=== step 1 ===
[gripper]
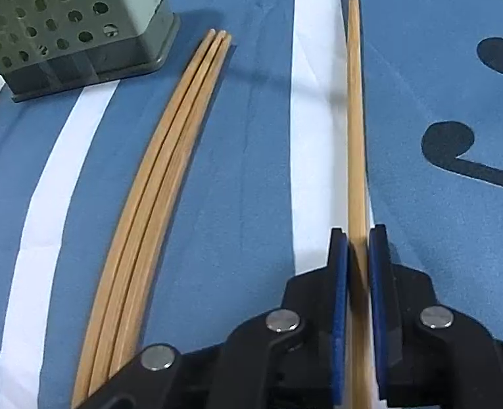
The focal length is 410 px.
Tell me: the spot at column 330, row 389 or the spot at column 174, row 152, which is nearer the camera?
The spot at column 330, row 389
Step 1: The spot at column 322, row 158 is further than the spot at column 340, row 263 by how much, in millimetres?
53 mm
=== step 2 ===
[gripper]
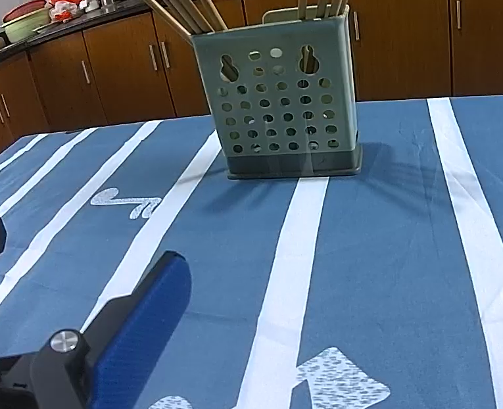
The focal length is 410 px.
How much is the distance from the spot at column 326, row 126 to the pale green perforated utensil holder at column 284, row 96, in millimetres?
43 mm
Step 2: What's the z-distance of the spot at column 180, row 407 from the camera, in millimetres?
204 mm
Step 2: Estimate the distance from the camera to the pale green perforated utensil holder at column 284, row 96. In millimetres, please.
329 mm
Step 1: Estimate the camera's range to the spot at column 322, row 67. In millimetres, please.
183 mm
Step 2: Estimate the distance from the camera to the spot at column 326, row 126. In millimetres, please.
336 mm
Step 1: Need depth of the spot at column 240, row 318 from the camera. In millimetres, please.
129 mm
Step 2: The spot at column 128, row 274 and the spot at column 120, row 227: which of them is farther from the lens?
The spot at column 120, row 227
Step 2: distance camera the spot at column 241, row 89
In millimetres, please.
339 mm
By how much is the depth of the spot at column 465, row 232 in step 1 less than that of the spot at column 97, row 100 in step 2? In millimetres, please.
1604 mm
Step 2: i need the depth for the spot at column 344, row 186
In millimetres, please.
342 mm
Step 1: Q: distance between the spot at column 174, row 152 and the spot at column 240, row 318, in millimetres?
75 mm
